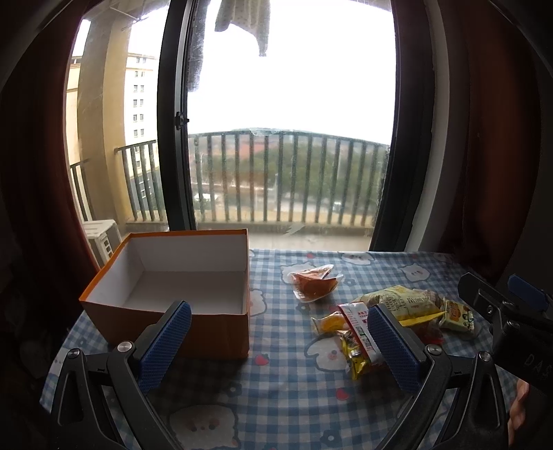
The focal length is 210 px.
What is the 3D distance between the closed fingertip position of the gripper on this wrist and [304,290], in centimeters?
33.8

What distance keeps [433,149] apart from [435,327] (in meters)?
0.564

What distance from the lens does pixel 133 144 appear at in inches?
67.78

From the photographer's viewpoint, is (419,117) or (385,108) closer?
(419,117)

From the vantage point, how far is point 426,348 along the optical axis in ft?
0.210

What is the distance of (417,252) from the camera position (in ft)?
1.976

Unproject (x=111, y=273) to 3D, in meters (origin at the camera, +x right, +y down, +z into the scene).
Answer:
(-0.338, 0.064, 0.326)

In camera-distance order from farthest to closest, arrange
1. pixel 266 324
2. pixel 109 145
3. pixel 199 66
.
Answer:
pixel 109 145 → pixel 199 66 → pixel 266 324

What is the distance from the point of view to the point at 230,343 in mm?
285

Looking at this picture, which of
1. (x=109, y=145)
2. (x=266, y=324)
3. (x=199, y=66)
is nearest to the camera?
(x=266, y=324)

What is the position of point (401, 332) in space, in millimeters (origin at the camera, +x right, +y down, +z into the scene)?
(55, 41, 78)

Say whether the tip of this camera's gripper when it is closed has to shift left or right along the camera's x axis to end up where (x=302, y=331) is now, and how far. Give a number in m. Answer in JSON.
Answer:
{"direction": "right", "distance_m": 0.044}

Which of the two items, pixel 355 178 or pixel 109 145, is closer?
pixel 355 178

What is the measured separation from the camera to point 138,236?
0.426 meters

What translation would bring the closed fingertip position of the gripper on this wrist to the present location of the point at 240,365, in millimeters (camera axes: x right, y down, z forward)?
(-62, 166, 169)

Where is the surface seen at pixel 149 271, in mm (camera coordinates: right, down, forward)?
(-337, 77, 477)

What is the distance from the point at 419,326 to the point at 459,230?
0.516 m

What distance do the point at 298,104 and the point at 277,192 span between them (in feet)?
1.037

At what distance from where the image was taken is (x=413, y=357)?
6.2cm

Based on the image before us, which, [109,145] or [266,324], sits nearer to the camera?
[266,324]

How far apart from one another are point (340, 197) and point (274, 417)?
0.702 meters

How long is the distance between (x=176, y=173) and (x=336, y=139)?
21.33 inches

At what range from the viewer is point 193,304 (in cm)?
40.1

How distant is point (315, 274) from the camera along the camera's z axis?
0.454 m

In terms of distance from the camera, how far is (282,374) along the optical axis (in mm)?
291

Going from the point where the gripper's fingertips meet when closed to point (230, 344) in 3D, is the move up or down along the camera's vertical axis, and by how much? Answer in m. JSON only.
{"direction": "down", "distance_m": 0.118}

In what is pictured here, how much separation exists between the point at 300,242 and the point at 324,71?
622 millimetres
